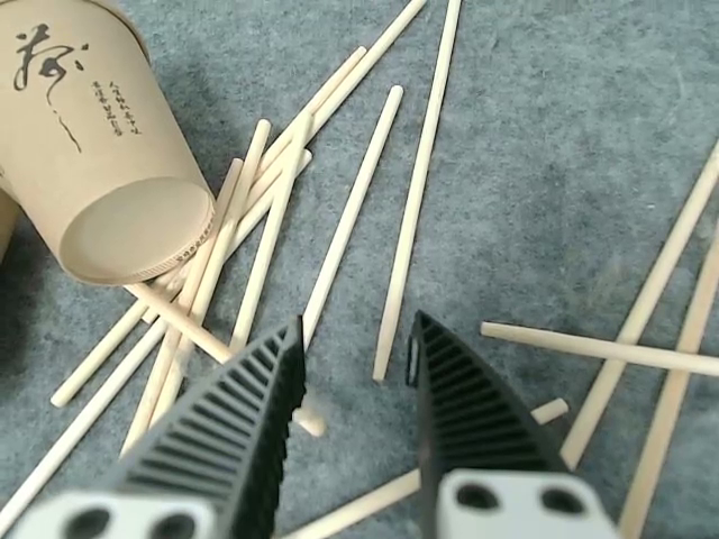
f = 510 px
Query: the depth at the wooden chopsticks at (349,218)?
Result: About 20 cm.
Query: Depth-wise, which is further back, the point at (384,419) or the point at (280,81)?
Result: The point at (280,81).
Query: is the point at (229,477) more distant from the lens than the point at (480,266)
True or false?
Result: False.
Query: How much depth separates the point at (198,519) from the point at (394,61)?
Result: About 16 cm.
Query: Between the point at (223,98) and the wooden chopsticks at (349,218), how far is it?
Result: About 9 cm.
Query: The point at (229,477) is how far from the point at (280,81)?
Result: About 19 cm.
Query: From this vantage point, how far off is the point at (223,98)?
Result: About 23 cm.
